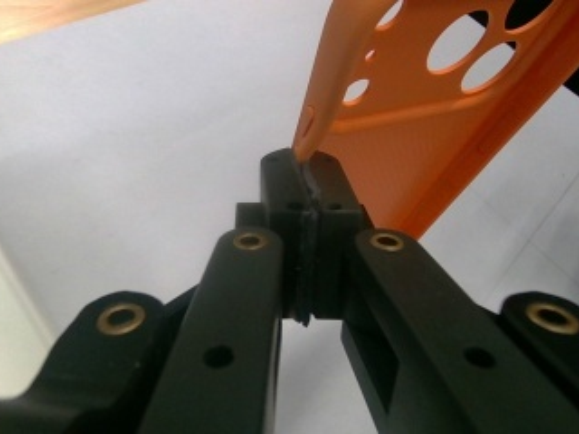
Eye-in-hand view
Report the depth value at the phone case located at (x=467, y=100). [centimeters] Maybe 13.2 centimeters.
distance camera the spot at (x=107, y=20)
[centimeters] Close to 33.8 centimeters.
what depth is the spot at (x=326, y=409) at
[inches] The spot at (x=326, y=409) sits about 9.0 inches away.
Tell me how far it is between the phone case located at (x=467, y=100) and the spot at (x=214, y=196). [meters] Roughly 0.187 meters in a straight line.
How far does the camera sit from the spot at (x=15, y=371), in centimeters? 19.3 centimeters, roughly.
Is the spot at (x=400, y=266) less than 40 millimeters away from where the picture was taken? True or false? False.
